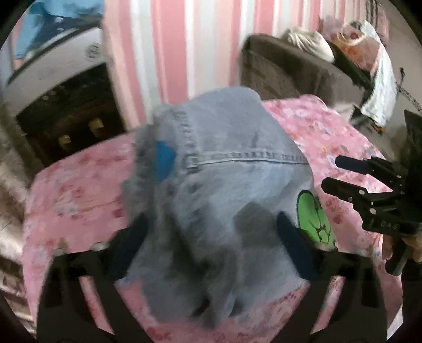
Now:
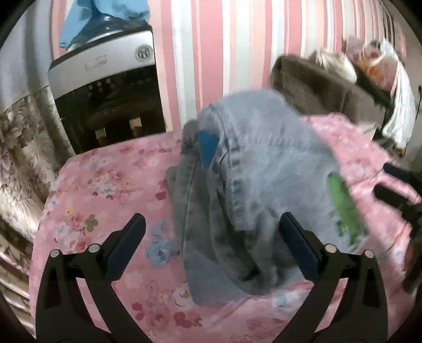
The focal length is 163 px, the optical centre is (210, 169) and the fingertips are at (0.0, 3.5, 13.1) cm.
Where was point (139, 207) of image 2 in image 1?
[100, 227]
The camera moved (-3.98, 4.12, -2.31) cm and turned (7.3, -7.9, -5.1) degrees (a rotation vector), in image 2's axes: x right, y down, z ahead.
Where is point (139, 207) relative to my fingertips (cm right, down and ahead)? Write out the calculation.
In image 1: (100, 227)
Lens distortion: too large to triangulate
Depth by eye ~ 22.8 cm
Right of the camera ~ -10.9 cm
Down from the camera ~ 5.8 cm
Offset = (right, down, depth) - fingertips = (-10.9, 5.8, 22.8) - (0.0, 3.5, 13.1) = (-10.9, 2.3, 9.7) cm
If I closed now, would that point be between the fingertips? no
